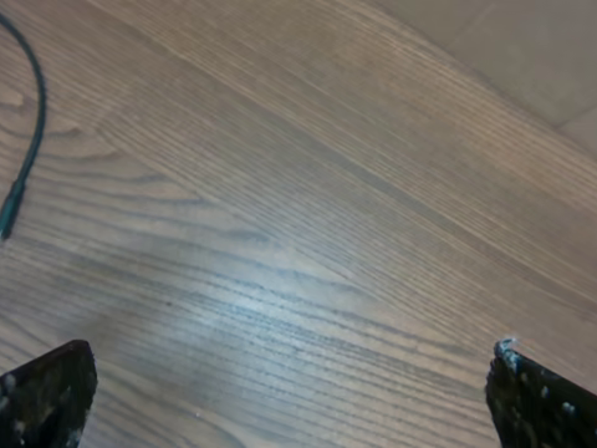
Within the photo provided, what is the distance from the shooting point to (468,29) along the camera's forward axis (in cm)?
36.6

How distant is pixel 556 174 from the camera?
1.309ft

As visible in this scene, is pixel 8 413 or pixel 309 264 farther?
pixel 309 264

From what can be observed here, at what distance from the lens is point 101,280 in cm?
25.2

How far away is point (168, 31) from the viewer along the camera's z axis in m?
0.309

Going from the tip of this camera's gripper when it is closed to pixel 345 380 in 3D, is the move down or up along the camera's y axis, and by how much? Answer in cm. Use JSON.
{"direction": "down", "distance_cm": 7.6}

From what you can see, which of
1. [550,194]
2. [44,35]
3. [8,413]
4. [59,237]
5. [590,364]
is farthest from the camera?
[550,194]

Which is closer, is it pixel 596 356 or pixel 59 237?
pixel 59 237

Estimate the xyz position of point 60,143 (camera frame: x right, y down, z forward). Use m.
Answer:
(-0.157, -0.053, 0.264)

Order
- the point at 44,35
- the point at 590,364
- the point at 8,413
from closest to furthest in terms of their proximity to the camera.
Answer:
the point at 8,413, the point at 44,35, the point at 590,364

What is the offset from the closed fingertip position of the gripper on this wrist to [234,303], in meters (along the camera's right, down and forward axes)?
(-0.042, 0.019, 0.179)

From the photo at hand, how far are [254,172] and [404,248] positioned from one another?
0.439ft

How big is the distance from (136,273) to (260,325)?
3.49 inches

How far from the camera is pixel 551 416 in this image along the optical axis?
0.073 metres

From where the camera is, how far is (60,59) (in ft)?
0.912

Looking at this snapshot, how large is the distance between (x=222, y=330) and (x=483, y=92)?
332 mm

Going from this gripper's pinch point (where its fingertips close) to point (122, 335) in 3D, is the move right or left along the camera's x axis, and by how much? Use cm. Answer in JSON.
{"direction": "left", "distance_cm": 10.8}

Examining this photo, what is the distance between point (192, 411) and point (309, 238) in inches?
5.49

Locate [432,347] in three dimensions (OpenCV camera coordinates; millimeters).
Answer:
(103, 96, 311)

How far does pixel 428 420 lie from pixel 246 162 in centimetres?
23.3

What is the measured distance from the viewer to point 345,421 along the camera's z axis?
277 millimetres

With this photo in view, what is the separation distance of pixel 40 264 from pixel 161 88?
14.5 centimetres

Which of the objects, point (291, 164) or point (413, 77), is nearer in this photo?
point (291, 164)

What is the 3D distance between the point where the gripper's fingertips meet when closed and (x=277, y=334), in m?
0.187

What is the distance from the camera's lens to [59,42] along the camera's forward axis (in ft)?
0.920

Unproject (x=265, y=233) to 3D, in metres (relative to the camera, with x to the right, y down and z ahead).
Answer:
(-0.024, 0.007, 0.292)

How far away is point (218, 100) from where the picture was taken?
1.008 ft
